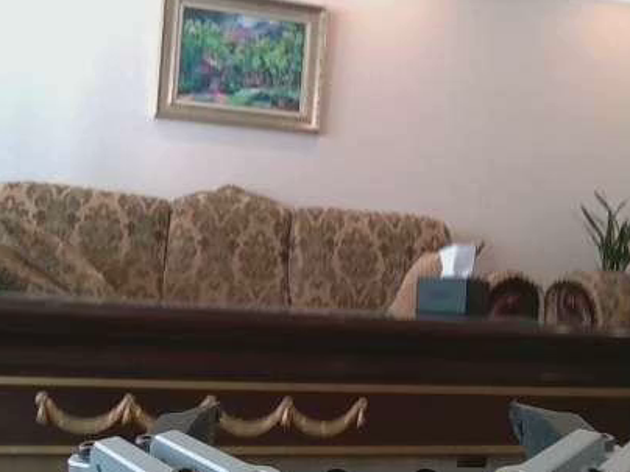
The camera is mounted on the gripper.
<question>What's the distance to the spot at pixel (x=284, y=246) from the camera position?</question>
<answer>about 2690 mm</answer>
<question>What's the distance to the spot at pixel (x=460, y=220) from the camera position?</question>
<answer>about 3132 mm</answer>
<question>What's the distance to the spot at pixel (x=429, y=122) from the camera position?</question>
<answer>about 3159 mm</answer>
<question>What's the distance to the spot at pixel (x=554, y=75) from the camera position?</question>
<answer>about 3307 mm</answer>
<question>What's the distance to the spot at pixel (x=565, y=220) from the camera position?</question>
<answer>about 3229 mm</answer>
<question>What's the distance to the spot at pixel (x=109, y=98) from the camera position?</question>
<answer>about 2907 mm</answer>
